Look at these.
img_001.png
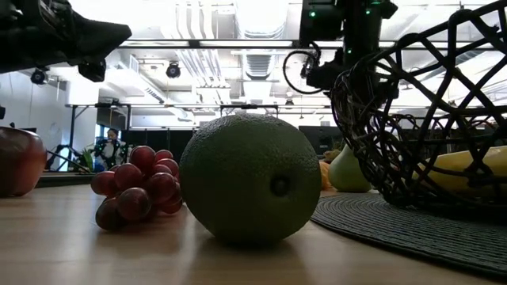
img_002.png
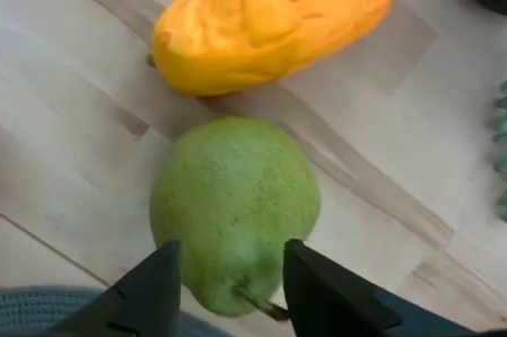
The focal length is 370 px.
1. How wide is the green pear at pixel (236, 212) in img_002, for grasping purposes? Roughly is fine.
66 mm
